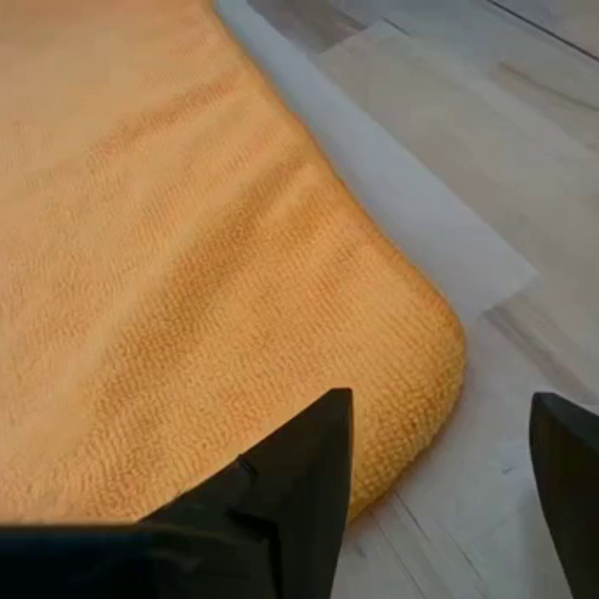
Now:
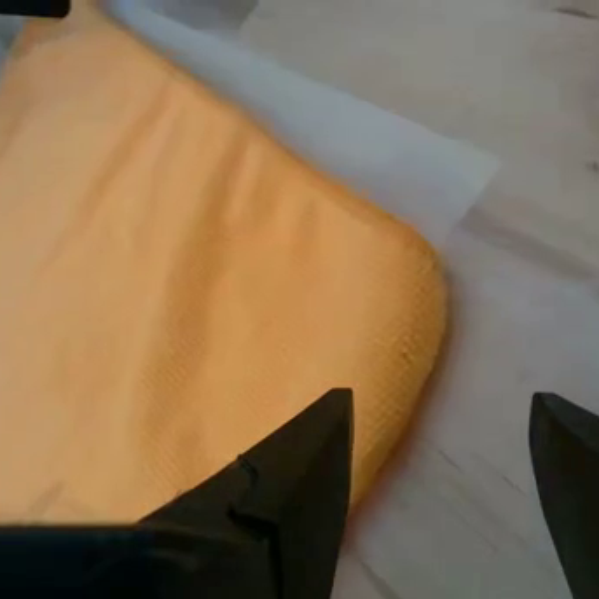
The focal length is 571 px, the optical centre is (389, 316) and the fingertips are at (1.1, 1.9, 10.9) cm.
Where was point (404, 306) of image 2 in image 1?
[419, 368]
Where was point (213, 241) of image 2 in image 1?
[241, 237]
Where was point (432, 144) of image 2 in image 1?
[481, 234]
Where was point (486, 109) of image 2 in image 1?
[538, 225]
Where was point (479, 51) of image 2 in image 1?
[545, 175]
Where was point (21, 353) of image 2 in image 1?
out of view
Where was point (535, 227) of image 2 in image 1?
[553, 343]
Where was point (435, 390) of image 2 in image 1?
[425, 463]
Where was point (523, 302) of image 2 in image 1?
[525, 406]
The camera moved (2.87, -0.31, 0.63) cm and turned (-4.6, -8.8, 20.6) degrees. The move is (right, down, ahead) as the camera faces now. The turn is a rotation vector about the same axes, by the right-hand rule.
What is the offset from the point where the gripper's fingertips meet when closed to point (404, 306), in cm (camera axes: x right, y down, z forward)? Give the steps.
In image 1: (419, 368)
Lens distortion: small
Without the rotation = (419, 368) rotated by (4.6, 8.8, -20.6) degrees = (515, 294)
Shift in x = 515 − 404 = 111 px
Pixels from centre = 515 − 389 = 126 px
Depth = (focal length × move right − pixels from centre × move ahead) ÷ shift = (571 × 2.87 − 126 × 0.63) ÷ 111 = (1638.77 − 79.38) ÷ 111 = 1559.39 ÷ 111 = 14.0 cm
Right of the camera = (x − centre x) × depth ÷ focal length = (404 − 389) × 14.0 ÷ 571 = 0.4 cm
Down from the camera = (y − centre y) × depth ÷ focal length = (306 − 316) × 14.0 ÷ 571 = -0.2 cm
From the fingertips = (right, down, depth) − fingertips = (0.4, -0.2, 14.0) − (1.1, 1.9, 10.9) = (-0.7, -2.1, 3.1) cm
Between the fingers? no
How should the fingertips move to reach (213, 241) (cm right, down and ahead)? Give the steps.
In image 1: (241, 237)
Lens distortion: small
Without the rotation = (241, 237) rotated by (4.6, 8.8, -20.6) degrees = (303, 235)
Shift in x = 303 − 213 = 90 px
Pixels from centre = 303 − 389 = -86 px
Depth = (focal length × move right − pixels from centre × move ahead) ÷ shift = (571 × 2.87 − (-86) × 0.63) ÷ 90 = (1638.77 − (-54.18)) ÷ 90 = 1692.95 ÷ 90 = 18.8 cm
Right of the camera = (x − centre x) × depth ÷ focal length = (213 − 389) × 18.8 ÷ 571 = -5.8 cm
Down from the camera = (y − centre y) × depth ÷ focal length = (241 − 316) × 18.8 ÷ 571 = -2.5 cm
From the fingertips = (right, down, depth) − fingertips = (-5.8, -2.5, 18.8) − (1.1, 1.9, 10.9) = (-6.9, -4.4, 7.9) cm
Between the fingers? no
